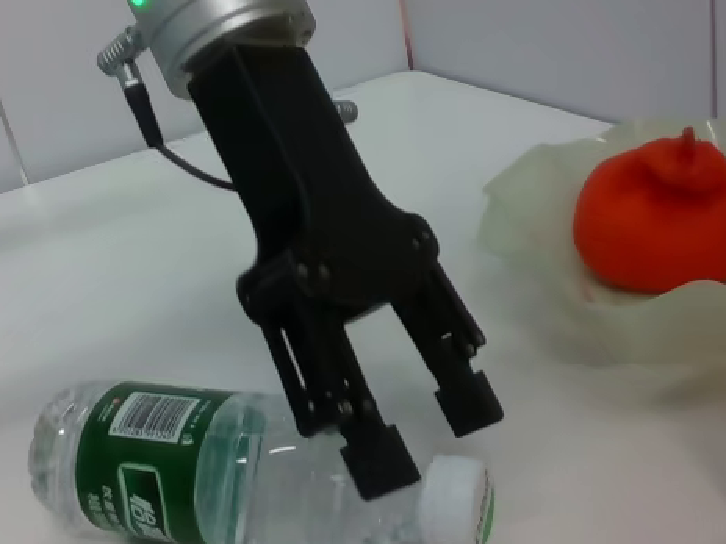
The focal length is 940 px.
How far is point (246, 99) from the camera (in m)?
0.309
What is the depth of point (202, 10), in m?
0.316
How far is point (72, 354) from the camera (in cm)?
55.2
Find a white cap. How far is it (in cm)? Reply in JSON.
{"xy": [460, 504], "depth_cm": 31.8}
